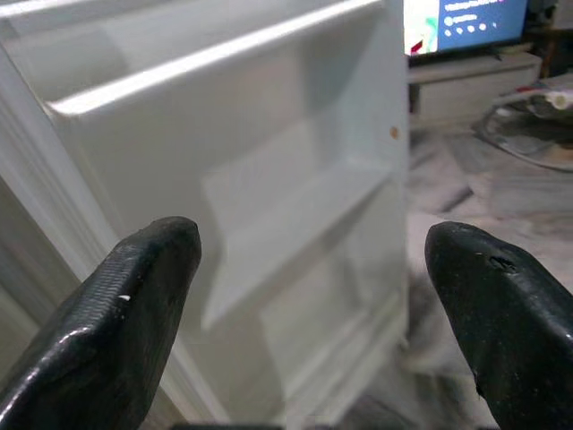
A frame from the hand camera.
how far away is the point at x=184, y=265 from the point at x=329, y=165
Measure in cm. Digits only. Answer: 43.5
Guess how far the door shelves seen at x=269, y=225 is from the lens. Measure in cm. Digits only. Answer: 45.5
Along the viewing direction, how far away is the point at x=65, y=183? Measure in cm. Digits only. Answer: 23.5
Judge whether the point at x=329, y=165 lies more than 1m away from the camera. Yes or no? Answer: no
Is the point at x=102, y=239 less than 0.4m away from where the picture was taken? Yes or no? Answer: yes
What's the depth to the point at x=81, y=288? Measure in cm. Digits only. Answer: 6.3
